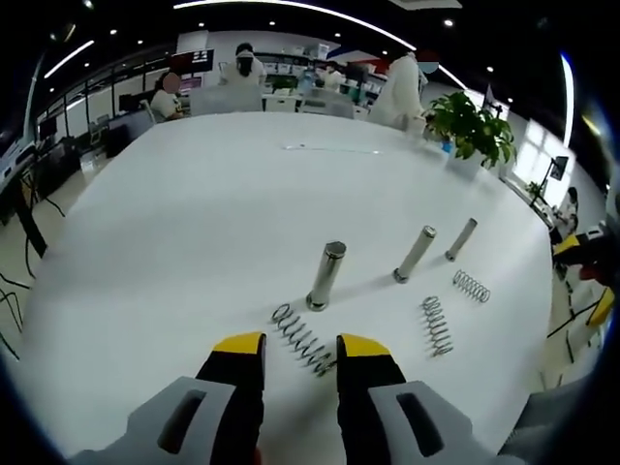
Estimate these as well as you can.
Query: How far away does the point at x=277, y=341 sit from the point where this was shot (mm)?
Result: about 123 mm
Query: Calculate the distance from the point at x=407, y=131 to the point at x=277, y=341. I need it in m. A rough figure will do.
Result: about 1.01 m
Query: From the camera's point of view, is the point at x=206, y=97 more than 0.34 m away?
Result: yes
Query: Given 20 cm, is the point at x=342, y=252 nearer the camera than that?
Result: yes
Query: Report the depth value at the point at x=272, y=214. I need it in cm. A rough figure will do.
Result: about 22 cm
